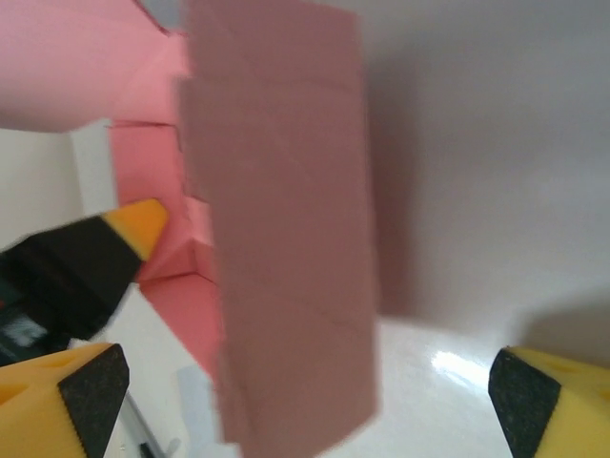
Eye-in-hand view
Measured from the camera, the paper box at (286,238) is 3.2 inches away.
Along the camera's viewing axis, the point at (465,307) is 4.0 inches out.
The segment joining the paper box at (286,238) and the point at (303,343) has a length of 1.0 inches.
